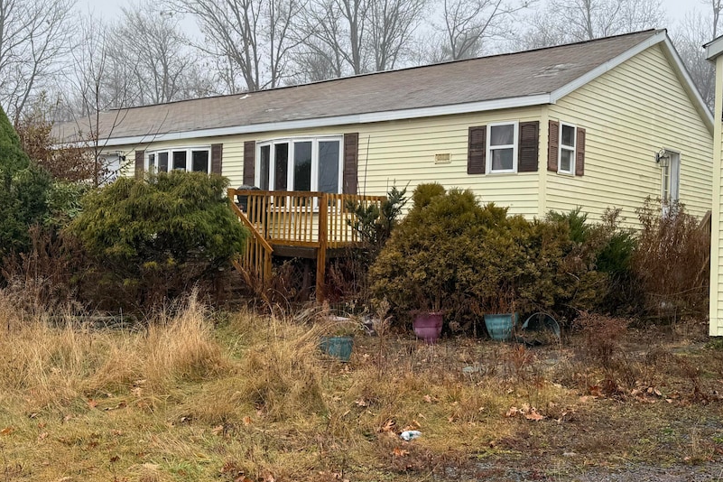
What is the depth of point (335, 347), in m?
8.16
